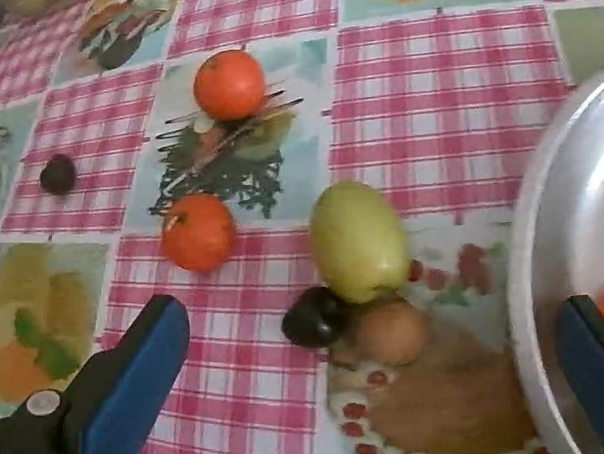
For grasp planning: is the width of the dark plum more than 1.1 cm?
[1] Yes
[2] No
Answer:
[1]
In the wrist camera's frame, what's the left/right, up/down and forward/back translation from the green fruit located at (358, 254) to the dark plum located at (313, 317)?
[1] left 1.8 cm, up 2.7 cm, forward 0.5 cm
[2] left 1.8 cm, down 2.7 cm, forward 0.5 cm
Answer:
[2]
